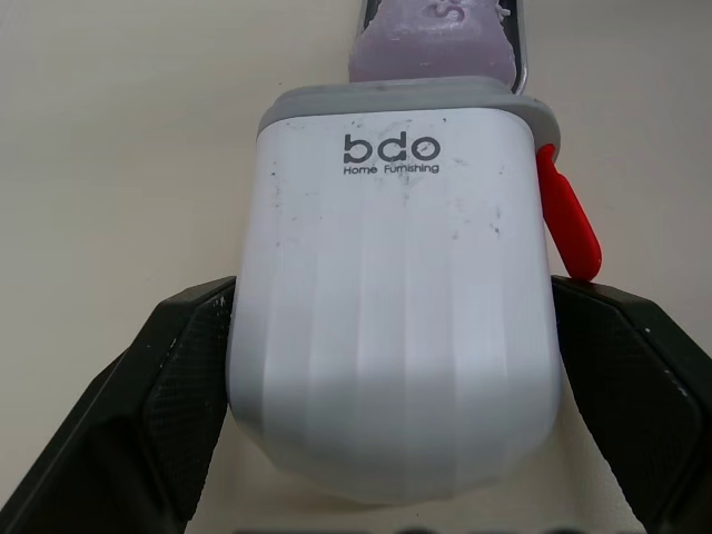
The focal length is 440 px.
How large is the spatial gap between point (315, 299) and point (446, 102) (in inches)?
1.90

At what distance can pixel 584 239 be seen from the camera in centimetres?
8.3

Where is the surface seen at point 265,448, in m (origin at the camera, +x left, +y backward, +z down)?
(0.015, -0.071, 0.029)

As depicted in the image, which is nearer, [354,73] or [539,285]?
[539,285]

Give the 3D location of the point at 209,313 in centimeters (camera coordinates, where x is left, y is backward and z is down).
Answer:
(2.8, -8.0, 0.8)

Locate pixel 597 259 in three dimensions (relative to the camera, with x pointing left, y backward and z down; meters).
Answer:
(-0.045, -0.081, -0.002)

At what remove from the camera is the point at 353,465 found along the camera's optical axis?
6.7 centimetres

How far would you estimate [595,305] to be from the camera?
0.257ft

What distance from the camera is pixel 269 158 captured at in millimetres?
87

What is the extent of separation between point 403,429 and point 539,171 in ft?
0.20

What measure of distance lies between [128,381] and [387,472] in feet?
0.13

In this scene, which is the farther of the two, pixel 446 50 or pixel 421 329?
pixel 446 50

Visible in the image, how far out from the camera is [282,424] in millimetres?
67

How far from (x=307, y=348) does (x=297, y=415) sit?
10 mm

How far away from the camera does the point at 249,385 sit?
69mm

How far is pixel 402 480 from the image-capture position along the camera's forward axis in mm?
66

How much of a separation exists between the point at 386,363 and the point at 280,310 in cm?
1.9

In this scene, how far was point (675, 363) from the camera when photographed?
61 mm

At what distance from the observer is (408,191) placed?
0.08 m

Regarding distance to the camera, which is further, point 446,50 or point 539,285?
point 446,50

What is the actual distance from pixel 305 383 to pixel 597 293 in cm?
5.6
